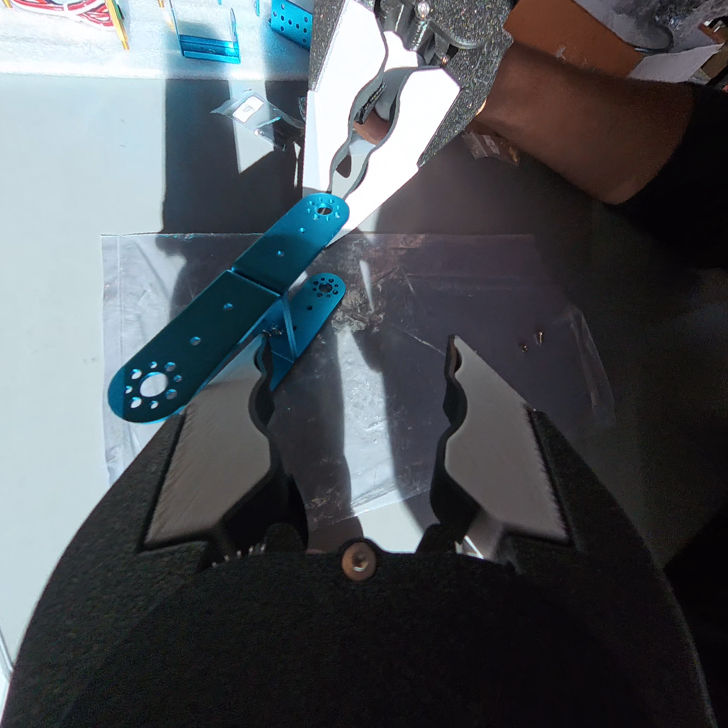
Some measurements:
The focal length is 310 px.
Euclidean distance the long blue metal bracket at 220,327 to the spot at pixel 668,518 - 28.9 cm
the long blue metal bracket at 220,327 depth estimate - 10.8 cm
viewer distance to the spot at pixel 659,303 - 28.8 cm
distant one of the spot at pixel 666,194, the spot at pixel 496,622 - the spot at pixel 666,194
